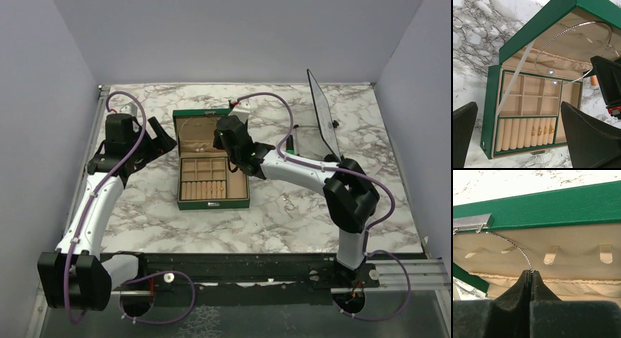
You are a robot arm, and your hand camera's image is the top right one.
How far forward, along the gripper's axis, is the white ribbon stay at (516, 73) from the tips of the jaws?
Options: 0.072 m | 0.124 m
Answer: 0.072 m
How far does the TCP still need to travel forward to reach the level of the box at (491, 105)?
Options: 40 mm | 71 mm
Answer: 71 mm
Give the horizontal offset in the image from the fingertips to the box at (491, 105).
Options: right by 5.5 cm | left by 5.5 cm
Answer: left by 5.5 cm
